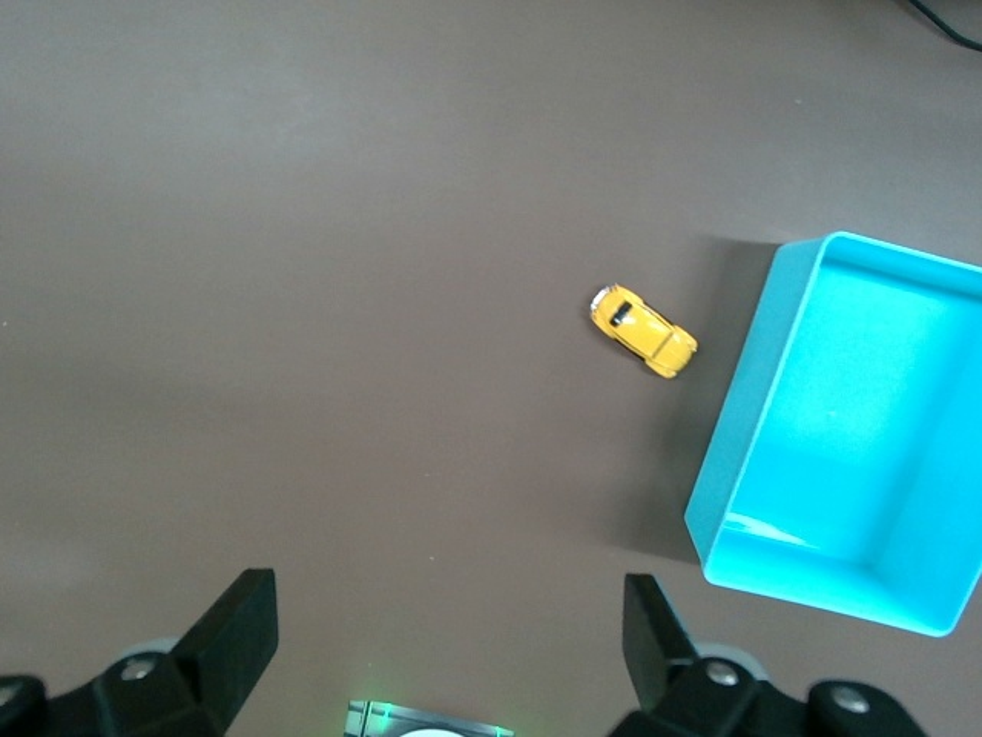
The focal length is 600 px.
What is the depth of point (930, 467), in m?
0.57
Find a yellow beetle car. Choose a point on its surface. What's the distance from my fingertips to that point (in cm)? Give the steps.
Where the fingertips would meet: pixel (455, 587), depth ≈ 16.4 cm
Yellow beetle car: pixel (622, 315), depth ≈ 55.6 cm
Forward = object depth - fingertip depth = 55.6 - 16.4 = 39.2 cm
Right of the fingertips ≈ 13.0 cm
Down from the fingertips ≈ -11.2 cm
Distance = sqrt(forward^2 + right^2 + down^2) = sqrt(39.2^2 + 13.0^2 + (-11.2)^2) = 42.8 cm
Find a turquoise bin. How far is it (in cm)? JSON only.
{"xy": [837, 502], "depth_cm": 61.6}
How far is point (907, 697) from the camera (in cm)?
66.8
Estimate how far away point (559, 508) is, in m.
0.63
